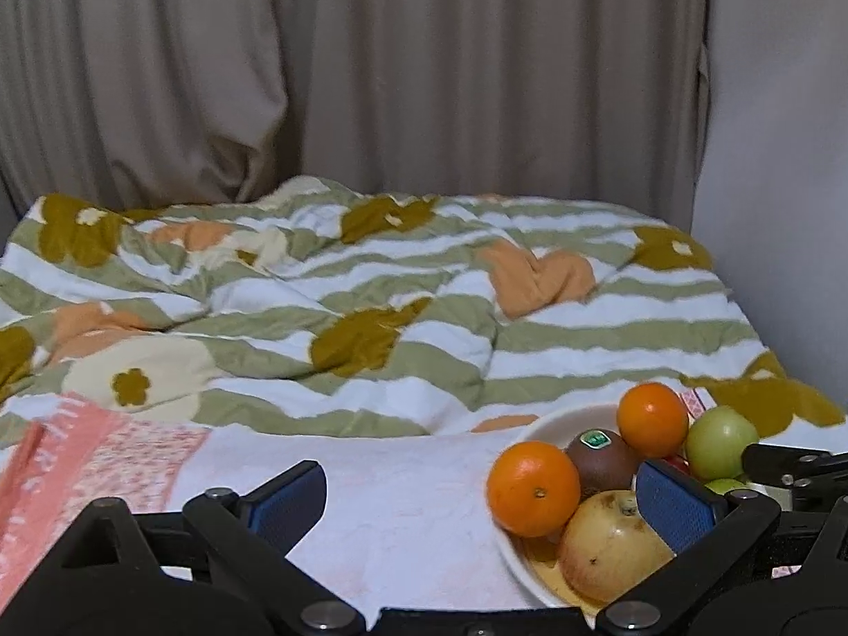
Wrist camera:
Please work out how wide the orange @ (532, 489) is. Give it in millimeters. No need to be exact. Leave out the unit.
57
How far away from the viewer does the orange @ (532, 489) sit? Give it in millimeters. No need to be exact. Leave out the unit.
292
